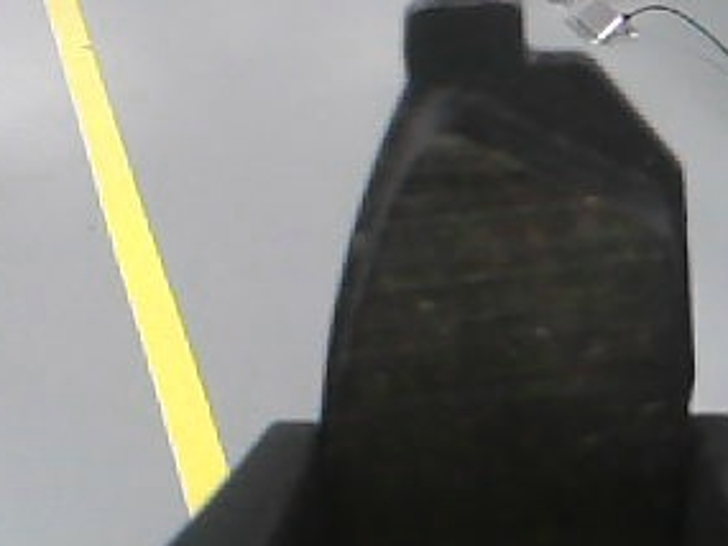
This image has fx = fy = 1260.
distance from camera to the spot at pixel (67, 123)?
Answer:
81.7in
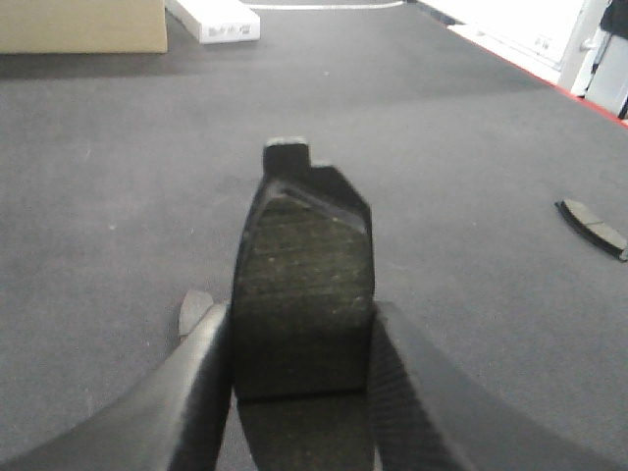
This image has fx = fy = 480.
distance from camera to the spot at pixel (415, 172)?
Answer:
27.3in
